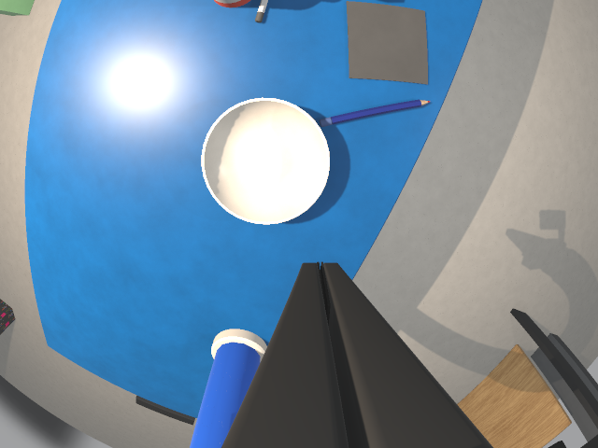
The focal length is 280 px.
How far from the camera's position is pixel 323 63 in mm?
272

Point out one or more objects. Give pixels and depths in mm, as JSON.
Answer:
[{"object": "bowl", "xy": [265, 161], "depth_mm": 309}, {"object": "pencil", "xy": [372, 112], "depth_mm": 284}, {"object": "tile", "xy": [387, 43], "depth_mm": 259}]

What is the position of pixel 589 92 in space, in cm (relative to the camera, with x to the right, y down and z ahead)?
(165.2, -74.8, 87.3)

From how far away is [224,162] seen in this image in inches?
11.92

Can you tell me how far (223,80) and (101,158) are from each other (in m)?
0.19

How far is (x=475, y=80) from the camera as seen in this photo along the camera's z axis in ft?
3.04

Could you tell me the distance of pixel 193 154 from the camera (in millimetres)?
308

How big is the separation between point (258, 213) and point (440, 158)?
3.326 ft

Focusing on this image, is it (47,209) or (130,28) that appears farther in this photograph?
(47,209)

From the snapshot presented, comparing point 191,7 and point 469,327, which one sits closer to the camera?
point 191,7

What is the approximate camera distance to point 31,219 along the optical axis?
337mm

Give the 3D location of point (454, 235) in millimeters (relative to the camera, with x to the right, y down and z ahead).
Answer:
(729, 55, 1193)

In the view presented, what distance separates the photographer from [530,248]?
1.23 meters

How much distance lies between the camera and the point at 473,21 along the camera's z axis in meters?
0.24

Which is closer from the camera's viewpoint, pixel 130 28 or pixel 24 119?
pixel 130 28

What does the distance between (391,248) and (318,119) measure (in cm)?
102.2

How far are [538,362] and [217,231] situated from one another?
8.518 feet

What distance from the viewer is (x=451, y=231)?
1.19m
